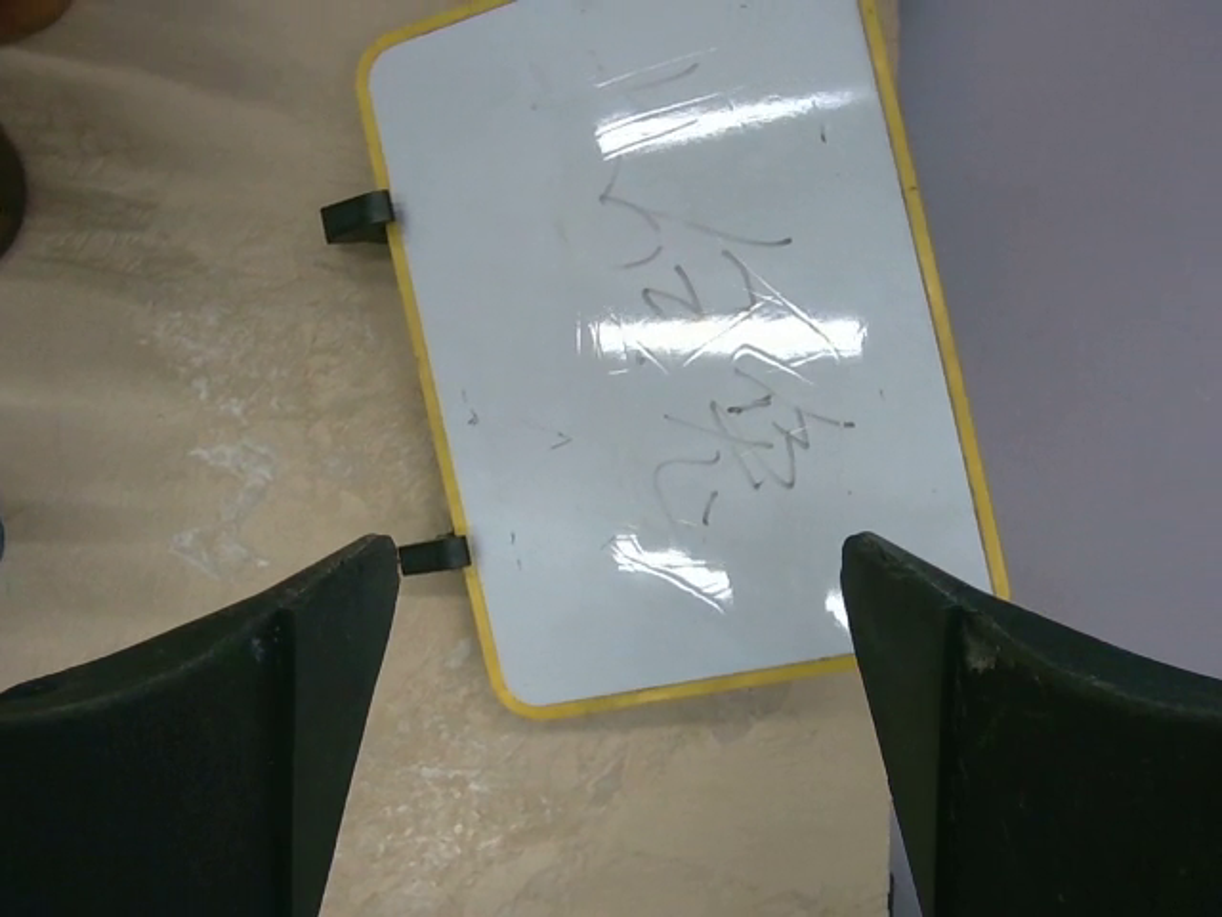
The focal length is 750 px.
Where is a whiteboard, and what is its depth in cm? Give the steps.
Position in the image: (655, 247)
Endpoints: (426, 390), (922, 278)
Size in pixels = √((922 - 426)² + (390 - 278)²) = 508 px
Actual size ≈ 20.5 cm
Distance = focal length · actual size / size in pixels = 750 · 20.5 / 508 = 30.3 cm
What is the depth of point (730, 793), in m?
0.385
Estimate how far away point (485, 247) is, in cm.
31.4
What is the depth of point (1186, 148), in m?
0.340
